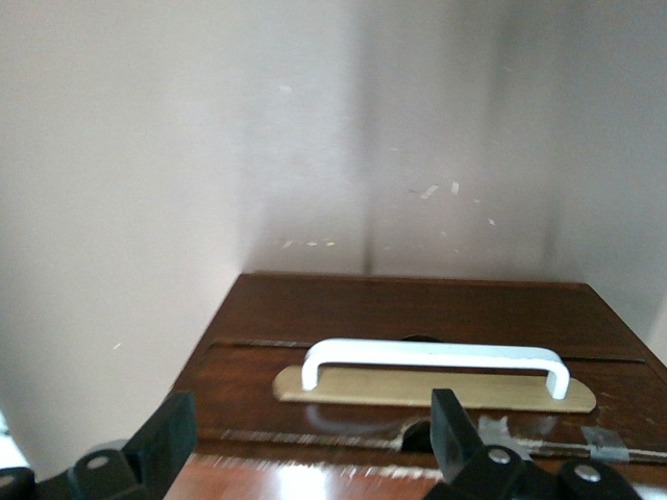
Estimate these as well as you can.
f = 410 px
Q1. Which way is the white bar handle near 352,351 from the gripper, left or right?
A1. right

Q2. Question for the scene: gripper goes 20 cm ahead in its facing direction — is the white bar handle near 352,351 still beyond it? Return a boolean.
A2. false

